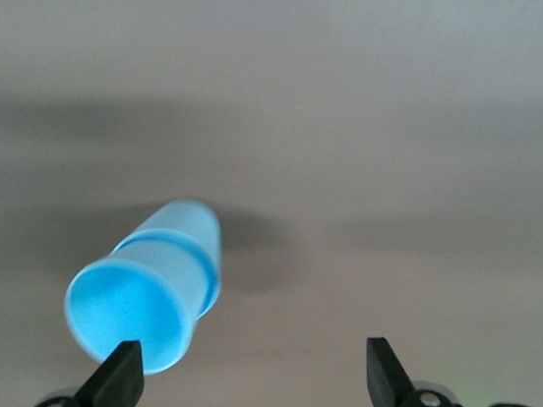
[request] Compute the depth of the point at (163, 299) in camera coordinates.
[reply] 0.208 m
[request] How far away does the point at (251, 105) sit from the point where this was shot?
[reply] 0.291 m
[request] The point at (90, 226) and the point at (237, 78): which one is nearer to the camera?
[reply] The point at (237, 78)
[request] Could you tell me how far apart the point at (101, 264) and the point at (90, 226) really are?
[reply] 0.153 m
